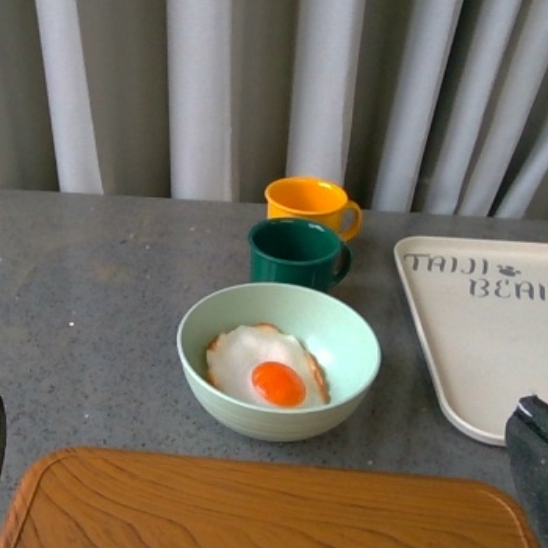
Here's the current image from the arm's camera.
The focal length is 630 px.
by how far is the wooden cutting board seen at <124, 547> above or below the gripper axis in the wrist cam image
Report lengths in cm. down: 20.9cm
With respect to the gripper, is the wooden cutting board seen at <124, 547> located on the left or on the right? left
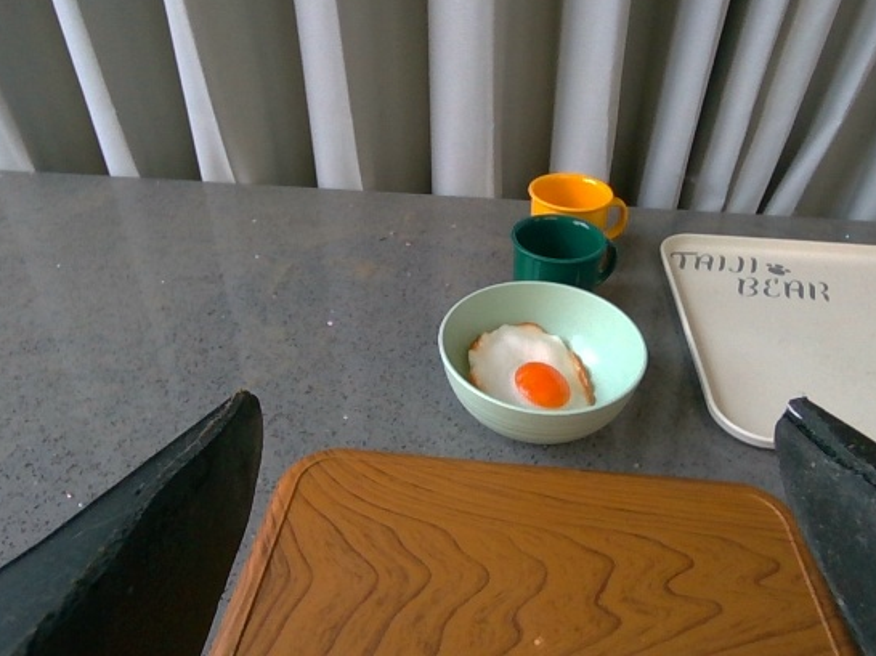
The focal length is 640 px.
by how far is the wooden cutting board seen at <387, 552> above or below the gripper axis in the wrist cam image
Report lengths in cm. down: 20.9cm
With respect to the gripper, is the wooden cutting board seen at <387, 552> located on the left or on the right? left
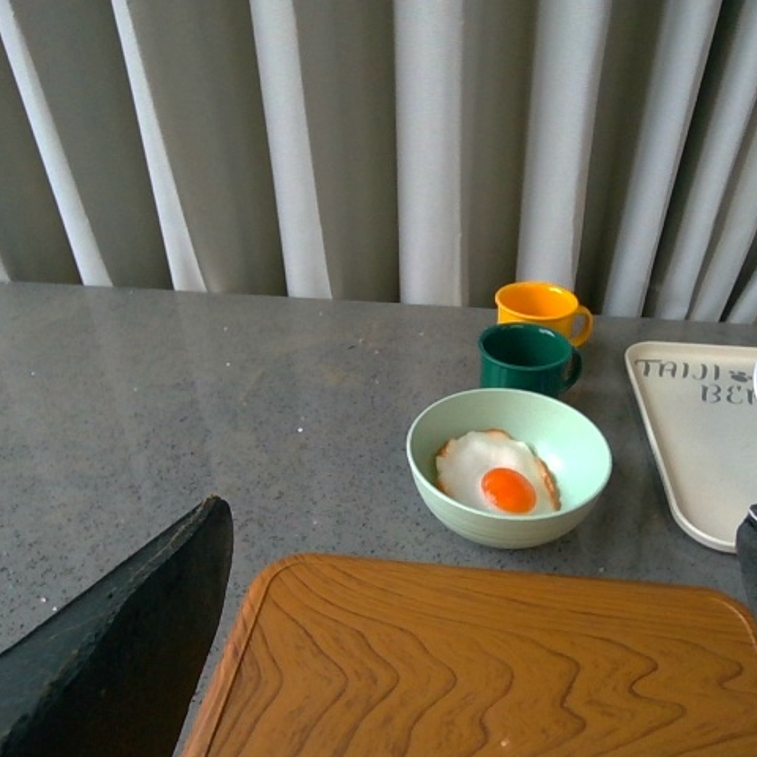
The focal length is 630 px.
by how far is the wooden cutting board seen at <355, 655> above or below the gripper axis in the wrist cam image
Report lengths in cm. down: 20.9cm
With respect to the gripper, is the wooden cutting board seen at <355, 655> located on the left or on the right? left
